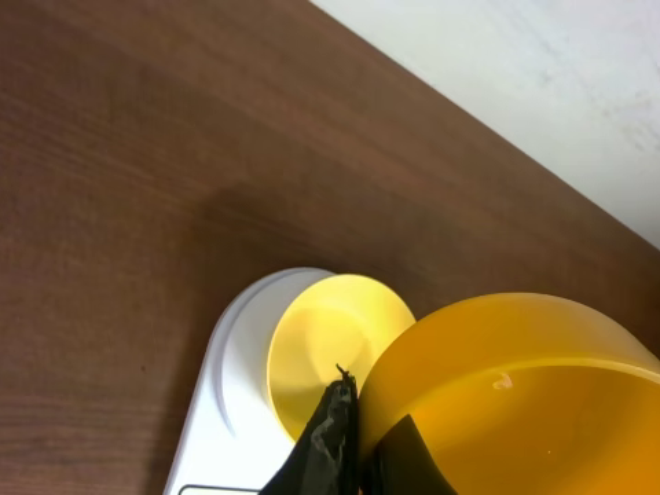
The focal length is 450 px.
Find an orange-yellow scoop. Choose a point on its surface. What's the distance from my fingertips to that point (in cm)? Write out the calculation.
Where the fingertips would meet: at (367, 406), depth ≈ 9.5 cm
Orange-yellow scoop: at (348, 315), depth ≈ 34.1 cm
Forward = object depth - fingertip depth = 34.1 - 9.5 = 24.6 cm
Right of the fingertips ≈ -1.7 cm
Down from the fingertips ≈ 1.8 cm
Straight-line distance = √(forward² + right² + down²) = √(24.6² + (-1.7)² + 1.8²) = 24.7 cm
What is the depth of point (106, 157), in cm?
30.7
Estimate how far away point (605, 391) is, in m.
0.086
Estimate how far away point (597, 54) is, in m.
0.434
